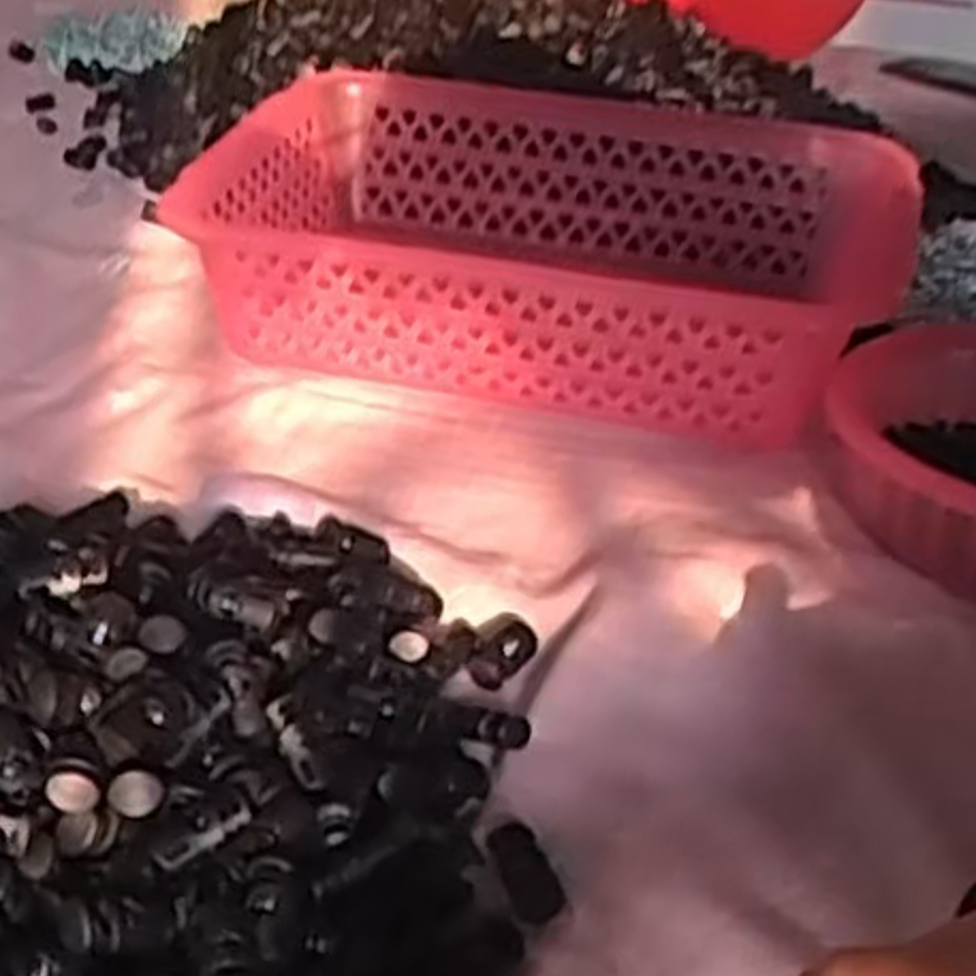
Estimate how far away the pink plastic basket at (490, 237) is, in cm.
68.7
